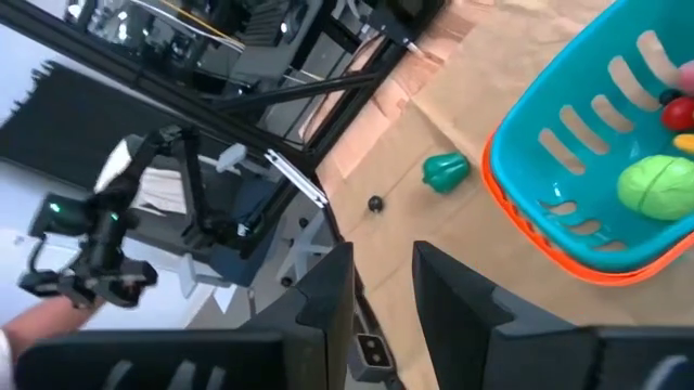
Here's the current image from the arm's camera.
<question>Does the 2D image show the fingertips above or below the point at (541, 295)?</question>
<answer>above</answer>
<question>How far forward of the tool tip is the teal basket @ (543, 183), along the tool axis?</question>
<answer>23 centimetres</answer>
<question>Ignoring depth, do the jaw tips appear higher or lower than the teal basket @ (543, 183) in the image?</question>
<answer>lower</answer>
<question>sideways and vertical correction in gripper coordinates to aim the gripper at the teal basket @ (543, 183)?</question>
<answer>17 centimetres right; 5 centimetres down</answer>
